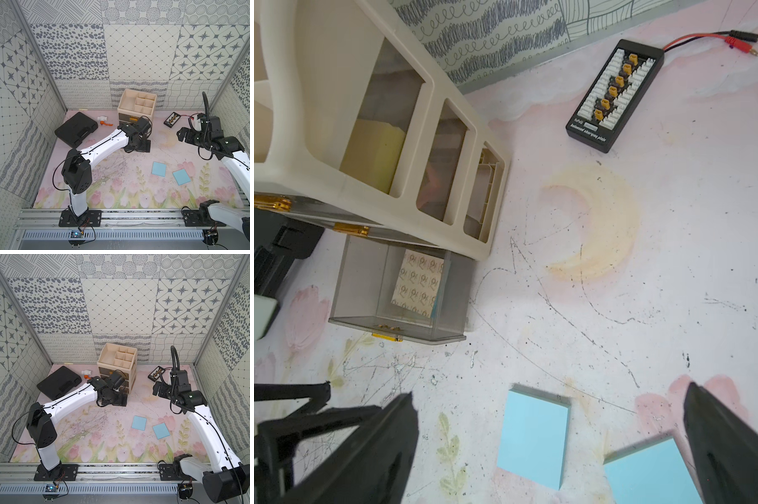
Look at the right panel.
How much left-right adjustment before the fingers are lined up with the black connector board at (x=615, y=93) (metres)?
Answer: About 0.087 metres right.
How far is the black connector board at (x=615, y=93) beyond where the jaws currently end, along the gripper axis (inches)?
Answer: Something like 14.3 inches.
